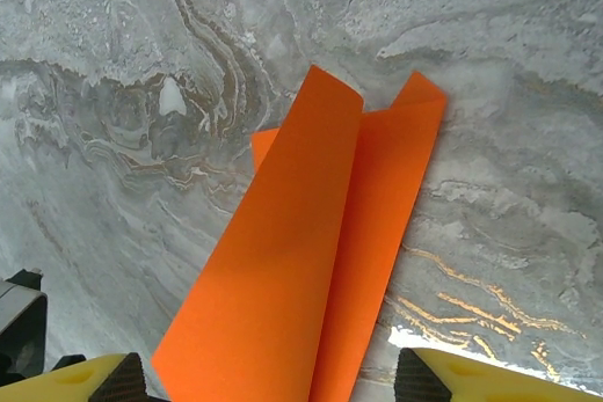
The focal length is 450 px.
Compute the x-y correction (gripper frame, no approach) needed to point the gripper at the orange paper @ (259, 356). Go 0.3 cm to the left and 2.2 cm down.
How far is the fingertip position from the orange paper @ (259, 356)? 3.6 cm in a straight line.
